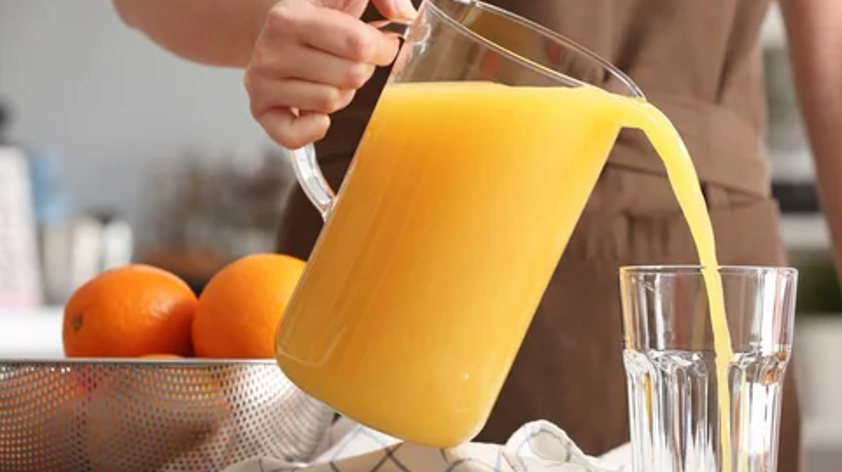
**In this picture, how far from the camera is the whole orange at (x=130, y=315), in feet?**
4.3

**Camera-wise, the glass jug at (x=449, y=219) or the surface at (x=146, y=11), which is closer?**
glass jug at (x=449, y=219)

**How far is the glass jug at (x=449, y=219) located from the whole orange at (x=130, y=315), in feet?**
0.7

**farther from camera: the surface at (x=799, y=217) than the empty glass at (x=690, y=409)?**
yes

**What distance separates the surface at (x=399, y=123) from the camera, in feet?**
3.9

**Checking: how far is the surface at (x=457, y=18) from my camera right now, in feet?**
3.8

